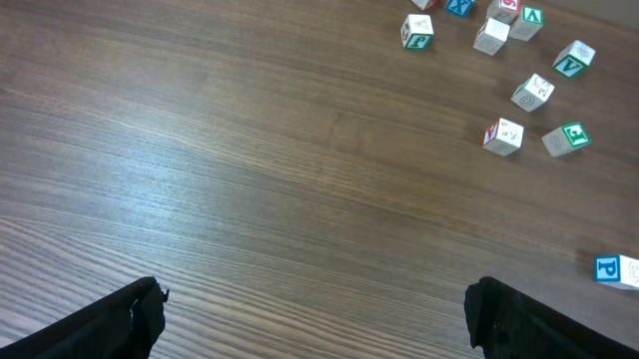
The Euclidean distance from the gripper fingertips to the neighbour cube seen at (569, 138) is 16.9 inches.
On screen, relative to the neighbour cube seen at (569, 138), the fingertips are lower.
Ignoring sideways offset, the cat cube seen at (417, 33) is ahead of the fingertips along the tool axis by 15.1 inches.
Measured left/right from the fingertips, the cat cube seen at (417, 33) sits 4.9 inches right.
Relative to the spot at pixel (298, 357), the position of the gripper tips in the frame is higher.
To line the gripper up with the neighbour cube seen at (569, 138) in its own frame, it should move 11.8 inches right and 2.1 inches down.
